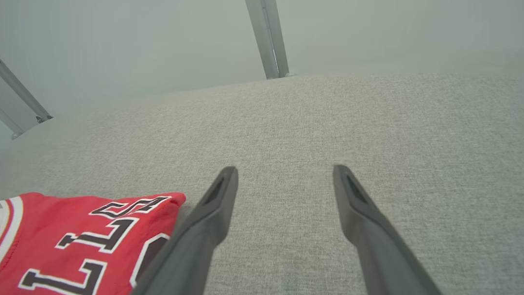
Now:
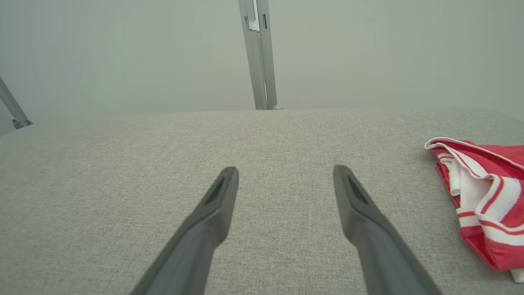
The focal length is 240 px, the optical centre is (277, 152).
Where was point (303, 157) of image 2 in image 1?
[315, 131]
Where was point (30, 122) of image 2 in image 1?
[50, 116]
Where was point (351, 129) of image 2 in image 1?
[372, 91]
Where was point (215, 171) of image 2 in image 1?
[217, 156]
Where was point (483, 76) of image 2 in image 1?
out of view
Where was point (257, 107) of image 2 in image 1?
[267, 75]
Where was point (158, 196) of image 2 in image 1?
[157, 189]
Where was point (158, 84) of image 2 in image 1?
[163, 64]
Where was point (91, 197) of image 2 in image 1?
[92, 194]
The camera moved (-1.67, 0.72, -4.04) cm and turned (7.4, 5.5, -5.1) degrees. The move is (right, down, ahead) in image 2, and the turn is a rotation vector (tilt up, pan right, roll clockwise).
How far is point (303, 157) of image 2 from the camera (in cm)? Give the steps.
In image 1: (315, 131)
Lens distortion: small
Corrected for the turn = (315, 131) rotated by (-7.4, -5.5, 5.1) degrees = (292, 164)
Disparity in x = 292 − 303 = -11 px
Pixels from centre = 292 − 277 = 15 px
Depth = (focal length × move right − pixels from centre × move ahead) / disparity = (240 × (-1.67) − 15 × (-4.04)) / (-11) = (-400.8 − (-60.6)) / (-11) = -340.2 / (-11) = 30.9 cm
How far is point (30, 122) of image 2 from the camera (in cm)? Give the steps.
In image 1: (50, 116)
Lens distortion: too large to triangulate
Depth ≈ 95.0 cm
